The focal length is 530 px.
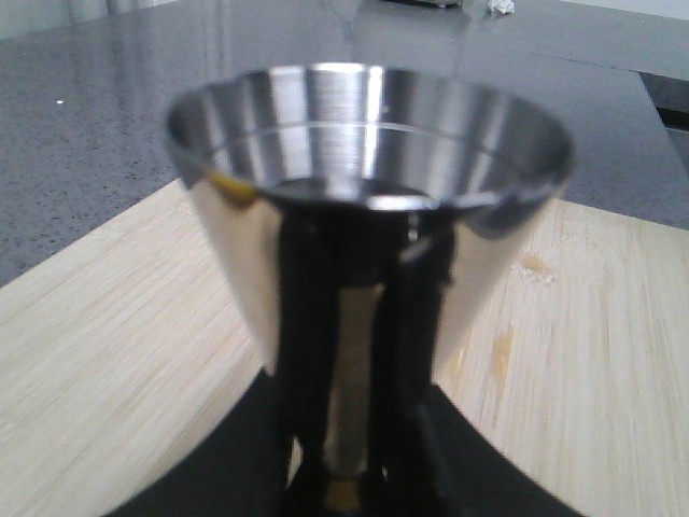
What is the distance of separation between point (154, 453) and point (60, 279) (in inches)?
3.71

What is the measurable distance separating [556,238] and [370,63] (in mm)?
395

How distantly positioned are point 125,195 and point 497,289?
211 mm

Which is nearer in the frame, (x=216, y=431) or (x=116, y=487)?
(x=216, y=431)

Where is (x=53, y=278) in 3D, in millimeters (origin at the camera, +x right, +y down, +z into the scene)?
(-115, 16, 212)

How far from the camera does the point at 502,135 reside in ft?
0.342

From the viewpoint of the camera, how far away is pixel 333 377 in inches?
2.65

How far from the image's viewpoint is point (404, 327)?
0.062 meters

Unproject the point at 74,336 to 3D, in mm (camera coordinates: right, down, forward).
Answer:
(-94, 35, 187)

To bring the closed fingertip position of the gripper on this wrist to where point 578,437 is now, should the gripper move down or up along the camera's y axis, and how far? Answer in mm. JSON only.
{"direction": "down", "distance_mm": 31}

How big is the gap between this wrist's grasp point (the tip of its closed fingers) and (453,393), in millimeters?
78

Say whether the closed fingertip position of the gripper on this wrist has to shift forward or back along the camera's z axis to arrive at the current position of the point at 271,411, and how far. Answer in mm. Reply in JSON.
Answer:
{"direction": "back", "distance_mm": 37}

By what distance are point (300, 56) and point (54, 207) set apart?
376 millimetres

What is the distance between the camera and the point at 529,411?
178 mm

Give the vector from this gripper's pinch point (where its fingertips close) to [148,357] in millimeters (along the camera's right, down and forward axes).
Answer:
(-67, 8, 66)

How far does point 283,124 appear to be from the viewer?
109mm

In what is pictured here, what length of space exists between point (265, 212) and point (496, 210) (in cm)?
3.3

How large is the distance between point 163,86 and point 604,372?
0.411m

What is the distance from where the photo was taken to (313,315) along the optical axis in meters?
0.061

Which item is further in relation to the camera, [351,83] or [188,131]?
[351,83]

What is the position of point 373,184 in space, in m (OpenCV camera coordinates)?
(0.006, -0.011, 0.116)

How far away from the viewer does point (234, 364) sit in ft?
0.601

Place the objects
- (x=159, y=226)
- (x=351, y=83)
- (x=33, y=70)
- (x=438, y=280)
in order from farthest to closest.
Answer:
(x=33, y=70) → (x=159, y=226) → (x=351, y=83) → (x=438, y=280)

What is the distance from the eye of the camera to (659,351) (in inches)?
8.20

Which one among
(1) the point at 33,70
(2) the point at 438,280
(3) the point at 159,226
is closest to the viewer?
(2) the point at 438,280

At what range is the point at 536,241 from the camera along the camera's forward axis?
27.2 cm
